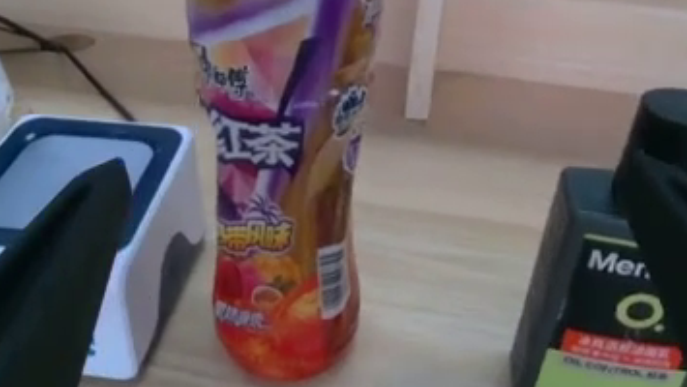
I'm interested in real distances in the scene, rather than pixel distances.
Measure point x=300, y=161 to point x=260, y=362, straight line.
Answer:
9.8 cm
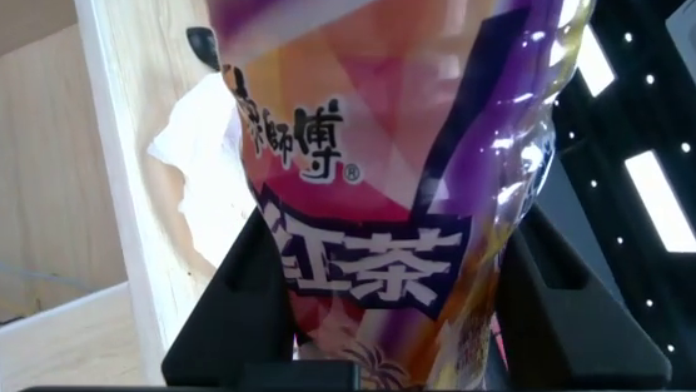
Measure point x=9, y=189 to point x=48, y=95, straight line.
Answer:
26.0 cm
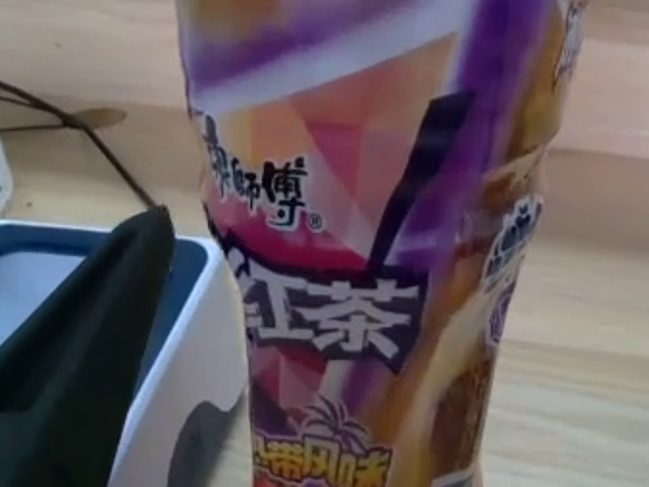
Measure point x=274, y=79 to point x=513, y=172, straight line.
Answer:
3.7 cm
